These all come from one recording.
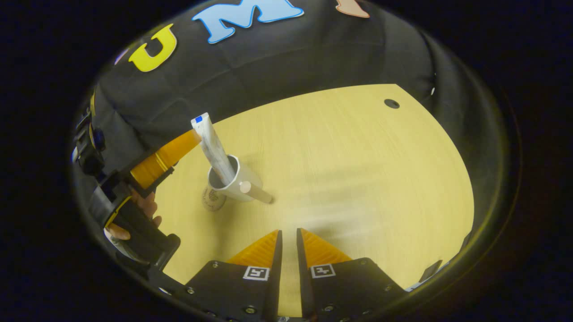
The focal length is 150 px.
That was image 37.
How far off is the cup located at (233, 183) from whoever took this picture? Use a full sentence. The cup located at (233, 183) has a depth from the camera of 9.4 inches.
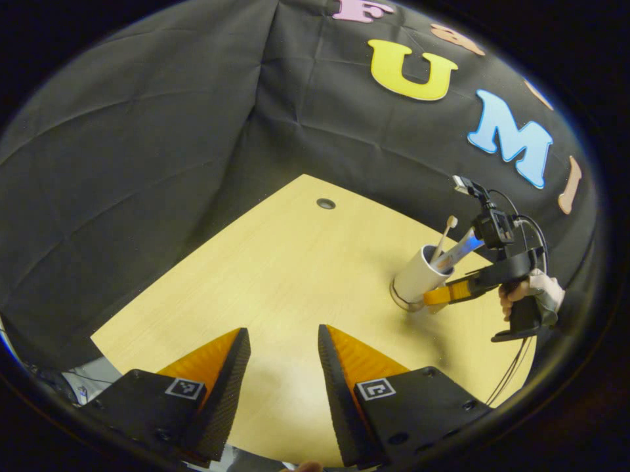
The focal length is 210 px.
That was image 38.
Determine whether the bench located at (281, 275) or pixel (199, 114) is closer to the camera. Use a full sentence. Between the bench located at (281, 275) and pixel (199, 114), the one more in the foreground is the bench located at (281, 275).
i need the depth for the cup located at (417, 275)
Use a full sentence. The cup located at (417, 275) has a depth from the camera of 13.8 inches.
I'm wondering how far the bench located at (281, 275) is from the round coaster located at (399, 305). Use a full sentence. The estimated distance from the bench located at (281, 275) to the round coaster located at (399, 305) is 9.8 inches.
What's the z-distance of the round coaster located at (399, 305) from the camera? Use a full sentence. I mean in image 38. Along the camera's viewing axis, the round coaster located at (399, 305) is 14.8 inches out.
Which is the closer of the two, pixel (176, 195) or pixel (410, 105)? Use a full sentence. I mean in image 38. Of pixel (176, 195) and pixel (410, 105), nearest the camera position is pixel (410, 105).
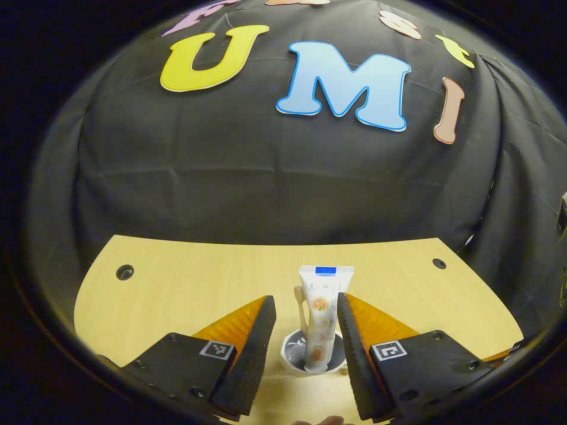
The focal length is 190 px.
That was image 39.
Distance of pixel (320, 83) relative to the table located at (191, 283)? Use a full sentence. From the table located at (191, 283) to pixel (320, 83) it is 27.2 inches.
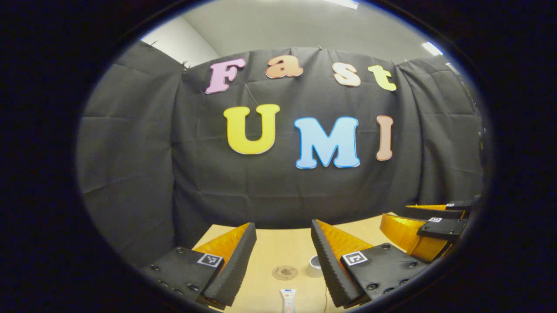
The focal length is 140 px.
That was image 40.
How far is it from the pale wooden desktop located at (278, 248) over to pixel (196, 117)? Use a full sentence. The straight-line distance between the pale wooden desktop located at (278, 248) and pixel (196, 117) is 43.8 inches.
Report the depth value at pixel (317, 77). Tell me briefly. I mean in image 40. The camera is separated from pixel (317, 77) by 32.8 inches.
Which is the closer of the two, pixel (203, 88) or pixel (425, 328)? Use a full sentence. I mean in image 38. Pixel (203, 88) and pixel (425, 328) differ in depth, and the closer of them is pixel (425, 328).
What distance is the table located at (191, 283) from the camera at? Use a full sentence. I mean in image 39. The camera is separated from the table located at (191, 283) by 13.0 inches.
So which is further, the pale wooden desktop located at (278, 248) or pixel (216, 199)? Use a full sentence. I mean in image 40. Measured from the camera, the farther of the pale wooden desktop located at (278, 248) and pixel (216, 199) is pixel (216, 199).
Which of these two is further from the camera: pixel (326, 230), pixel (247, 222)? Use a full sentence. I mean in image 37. Between pixel (326, 230) and pixel (247, 222), the greater distance from the camera belongs to pixel (247, 222).
